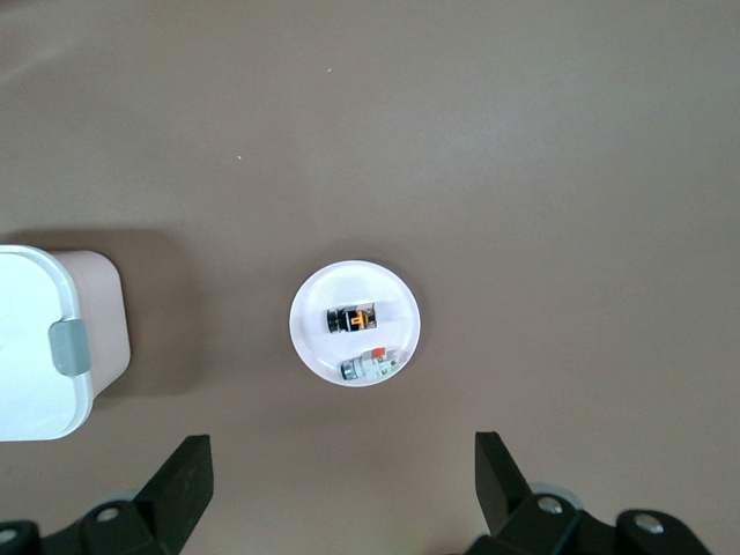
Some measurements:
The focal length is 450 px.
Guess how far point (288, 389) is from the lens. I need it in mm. I'd say 672mm.
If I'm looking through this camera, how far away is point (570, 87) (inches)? The depth is 22.6in.
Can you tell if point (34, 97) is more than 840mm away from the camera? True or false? false
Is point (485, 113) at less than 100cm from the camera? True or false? true
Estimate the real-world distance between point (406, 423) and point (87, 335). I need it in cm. That's roughly 44.2cm.
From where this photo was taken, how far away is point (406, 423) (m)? Around 0.674m.
